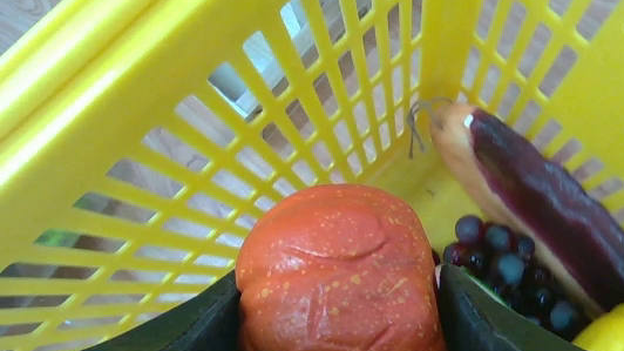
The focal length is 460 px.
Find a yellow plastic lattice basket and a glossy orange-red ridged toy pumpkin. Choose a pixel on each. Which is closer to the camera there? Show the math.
Yellow plastic lattice basket: pixel (140, 78), depth: about 13.0 cm
Glossy orange-red ridged toy pumpkin: pixel (344, 331), depth: about 10.0 cm
Depths: 10.0 < 13.0
Closer: glossy orange-red ridged toy pumpkin
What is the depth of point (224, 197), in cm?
21.8
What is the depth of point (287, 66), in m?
0.178
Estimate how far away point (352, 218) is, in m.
0.115
